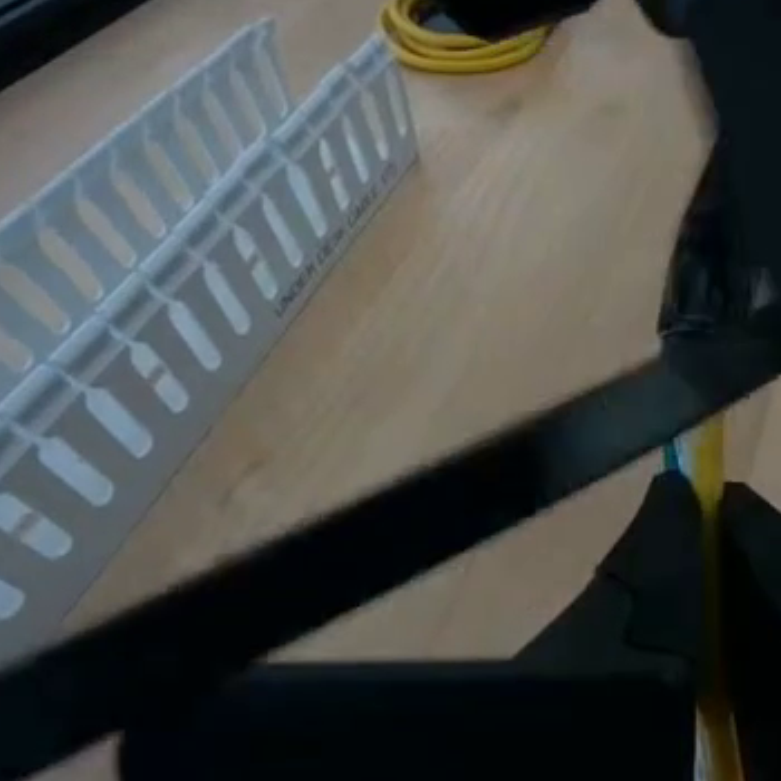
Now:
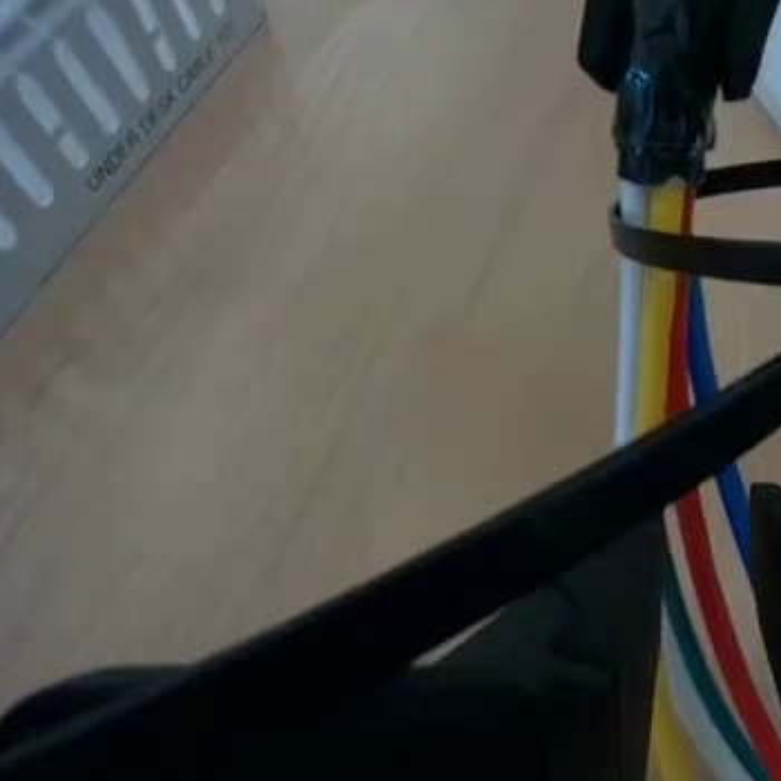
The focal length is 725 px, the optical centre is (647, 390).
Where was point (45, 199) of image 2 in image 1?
[243, 327]
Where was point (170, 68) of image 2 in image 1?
[344, 207]
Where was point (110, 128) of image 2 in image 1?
[295, 263]
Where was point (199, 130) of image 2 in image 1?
[363, 258]
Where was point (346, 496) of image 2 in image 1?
[486, 602]
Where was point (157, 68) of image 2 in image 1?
[334, 208]
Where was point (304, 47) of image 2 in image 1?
[452, 180]
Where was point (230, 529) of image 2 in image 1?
[384, 630]
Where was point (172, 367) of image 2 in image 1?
[337, 474]
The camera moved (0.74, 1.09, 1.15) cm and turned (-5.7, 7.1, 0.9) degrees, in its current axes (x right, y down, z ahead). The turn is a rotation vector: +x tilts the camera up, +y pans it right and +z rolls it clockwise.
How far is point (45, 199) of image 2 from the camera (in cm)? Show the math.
Same point in image 1: (243, 327)
Lens distortion: too large to triangulate
Depth by eye ≈ 17.4 cm
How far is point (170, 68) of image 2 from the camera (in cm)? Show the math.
Same point in image 1: (344, 207)
Lens distortion: small
Without the rotation = (344, 207) rotated by (5.7, -7.1, -0.9) degrees = (216, 119)
Parallax in y = 119 − 68 = 51 px
Pixels from centre = 119 − 390 = -271 px
Depth = (focal length × move down − pixels from centre × move ahead) ÷ parallax = (725 × 1.09 − (-271) × 1.15) ÷ 51 = (790.25 − (-311.65)) ÷ 51 = 1101.9 ÷ 51 = 21.6 cm
